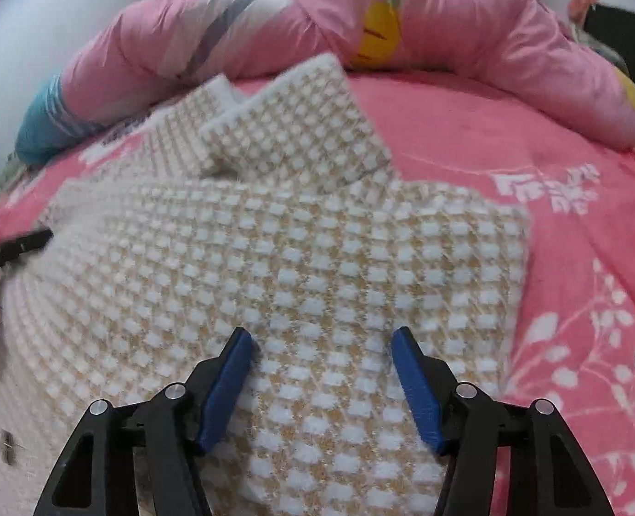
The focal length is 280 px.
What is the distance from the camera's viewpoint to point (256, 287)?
0.406 ft

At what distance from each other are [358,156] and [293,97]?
0.210 feet

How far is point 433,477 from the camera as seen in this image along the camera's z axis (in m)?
0.07

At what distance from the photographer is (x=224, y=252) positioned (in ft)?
0.44

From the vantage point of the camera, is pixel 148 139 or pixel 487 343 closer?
pixel 487 343

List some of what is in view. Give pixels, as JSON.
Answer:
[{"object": "pink bedsheet", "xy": [547, 187]}]

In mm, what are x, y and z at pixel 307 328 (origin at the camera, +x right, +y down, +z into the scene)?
(-4, 29, 114)

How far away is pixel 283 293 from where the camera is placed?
0.398 feet

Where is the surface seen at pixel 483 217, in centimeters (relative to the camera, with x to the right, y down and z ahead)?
(7.6, -2.0, 11.4)

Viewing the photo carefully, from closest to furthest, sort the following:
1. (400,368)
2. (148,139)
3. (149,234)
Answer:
1. (400,368)
2. (149,234)
3. (148,139)

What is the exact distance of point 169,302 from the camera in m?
0.12

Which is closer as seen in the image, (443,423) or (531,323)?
(443,423)

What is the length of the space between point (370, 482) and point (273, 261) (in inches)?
3.93

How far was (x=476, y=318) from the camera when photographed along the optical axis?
103 millimetres

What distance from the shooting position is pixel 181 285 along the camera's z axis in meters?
0.13

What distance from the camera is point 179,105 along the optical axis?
0.742ft

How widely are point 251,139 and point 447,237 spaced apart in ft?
0.45
